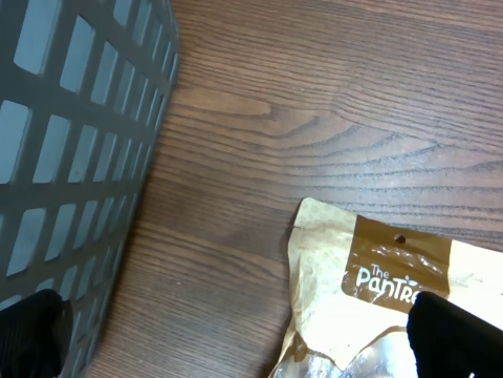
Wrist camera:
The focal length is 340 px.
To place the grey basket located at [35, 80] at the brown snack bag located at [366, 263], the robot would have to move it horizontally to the right in the image.
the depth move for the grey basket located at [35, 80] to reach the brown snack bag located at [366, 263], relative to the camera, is farther
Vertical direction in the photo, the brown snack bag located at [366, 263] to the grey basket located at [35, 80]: up.
